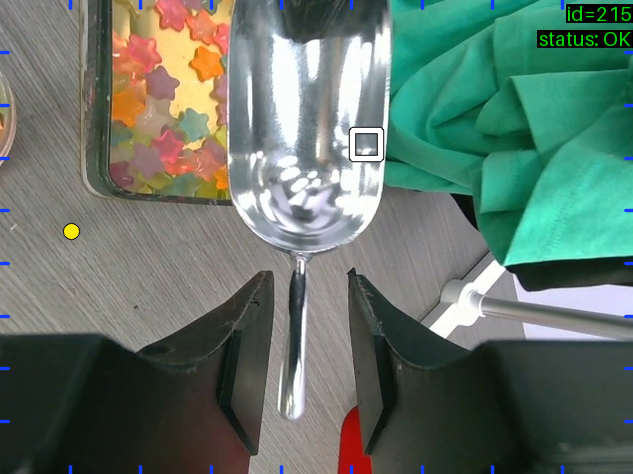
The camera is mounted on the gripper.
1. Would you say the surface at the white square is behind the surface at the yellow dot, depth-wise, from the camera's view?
no
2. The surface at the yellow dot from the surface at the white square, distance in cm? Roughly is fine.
18cm
